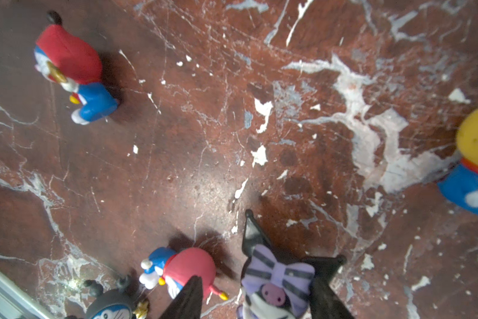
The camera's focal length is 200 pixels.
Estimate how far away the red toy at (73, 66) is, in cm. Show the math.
Actual size ≈ 2.9 cm
Opposite edges: (52, 82), (96, 50)
Size in the image = √((96 - 52)² + (82 - 50)²) = 54 px
Distance from the camera = focal length · actual size / size in the image = 200 · 2.9 / 54 = 10.7 cm
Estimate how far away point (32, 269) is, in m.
0.18
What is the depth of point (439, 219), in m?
0.10
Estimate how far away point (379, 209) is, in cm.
10.7
